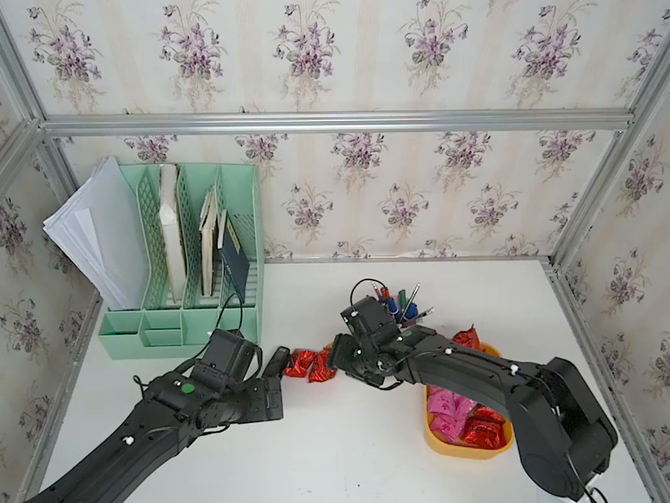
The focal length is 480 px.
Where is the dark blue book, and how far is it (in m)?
(232, 253), 1.127 m
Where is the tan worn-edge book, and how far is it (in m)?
(207, 226), 1.004 m
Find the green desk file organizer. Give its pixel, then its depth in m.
(200, 231), 0.999 m
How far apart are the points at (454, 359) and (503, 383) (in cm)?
8.3
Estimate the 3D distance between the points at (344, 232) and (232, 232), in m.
0.29
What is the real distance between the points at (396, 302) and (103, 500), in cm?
69.4
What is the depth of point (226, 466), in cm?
118.5
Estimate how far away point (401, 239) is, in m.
1.25
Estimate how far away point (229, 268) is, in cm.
104.9
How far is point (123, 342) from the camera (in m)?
1.00
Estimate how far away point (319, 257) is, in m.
1.28
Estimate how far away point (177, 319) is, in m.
1.01
